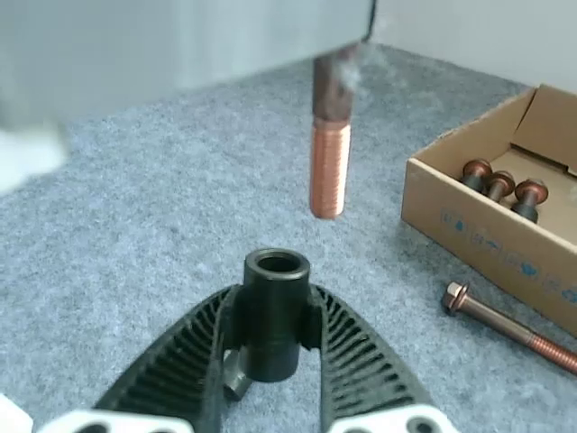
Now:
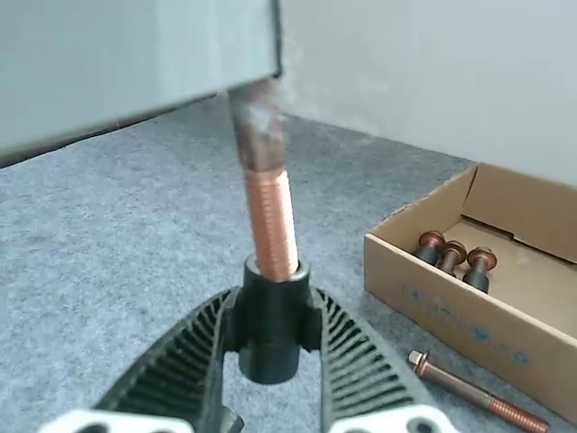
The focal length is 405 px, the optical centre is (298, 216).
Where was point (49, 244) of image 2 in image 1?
[77, 158]
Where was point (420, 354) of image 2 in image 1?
[460, 287]
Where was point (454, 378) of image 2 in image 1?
[494, 312]
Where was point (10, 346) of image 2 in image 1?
[45, 257]
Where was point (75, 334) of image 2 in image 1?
[108, 249]
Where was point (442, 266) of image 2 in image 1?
[488, 197]
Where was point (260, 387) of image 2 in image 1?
hidden
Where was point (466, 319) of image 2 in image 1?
[513, 253]
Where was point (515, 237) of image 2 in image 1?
[569, 171]
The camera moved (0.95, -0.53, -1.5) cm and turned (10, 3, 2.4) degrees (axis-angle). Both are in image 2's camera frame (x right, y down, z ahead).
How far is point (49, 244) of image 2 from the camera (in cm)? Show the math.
Match in image 1: (77, 158)
Lens distortion: small
Without the rotation = (77, 158) rotated by (-10, -3, -2.4) degrees = (50, 238)
Shift in y = 238 - 244 = -6 px, too small to triangulate
Depth ~ 38.6 cm
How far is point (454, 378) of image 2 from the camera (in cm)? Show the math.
Match in image 1: (494, 312)
Lens distortion: small
Without the rotation = (494, 312) rotated by (-10, -3, -2.4) degrees = (484, 379)
Shift in x = 484 - 454 = 30 px
Pixels from centre = 484 - 298 = 186 px
Depth = (focal length * move right - pixels from centre * move ahead) / shift = (405 * 0.95 - 186 * (-1.5)) / 30 = (384.75 - (-279)) / 30 = 663.75 / 30 = 22.1 cm
